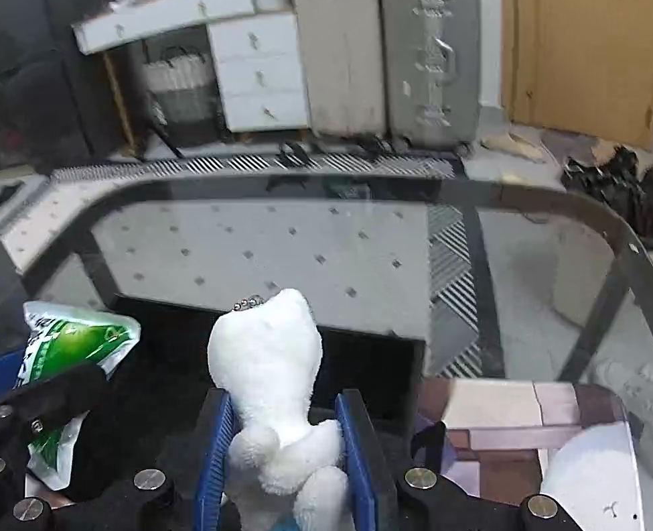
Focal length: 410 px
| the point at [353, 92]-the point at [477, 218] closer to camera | point at [477, 218] |
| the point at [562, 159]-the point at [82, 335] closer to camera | point at [82, 335] |
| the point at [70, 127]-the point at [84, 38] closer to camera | point at [84, 38] |
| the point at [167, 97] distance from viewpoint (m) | 1.62 |
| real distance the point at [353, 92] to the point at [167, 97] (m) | 0.82 |
